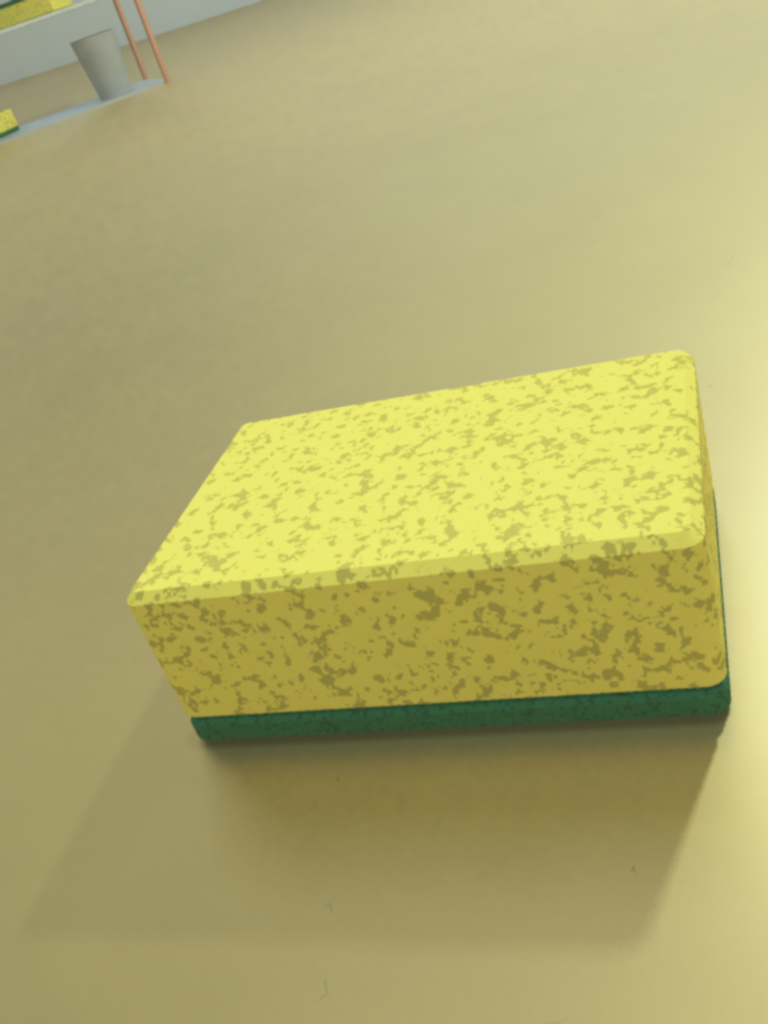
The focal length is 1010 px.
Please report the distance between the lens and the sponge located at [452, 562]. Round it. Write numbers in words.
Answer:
eighteen centimetres
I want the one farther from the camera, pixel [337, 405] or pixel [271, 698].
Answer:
pixel [337, 405]
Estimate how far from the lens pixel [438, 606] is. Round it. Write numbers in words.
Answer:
eighteen centimetres
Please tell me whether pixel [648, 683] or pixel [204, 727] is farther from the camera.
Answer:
pixel [204, 727]
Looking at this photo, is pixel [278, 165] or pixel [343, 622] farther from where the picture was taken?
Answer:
pixel [278, 165]
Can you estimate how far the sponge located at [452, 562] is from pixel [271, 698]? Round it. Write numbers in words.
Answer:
five centimetres
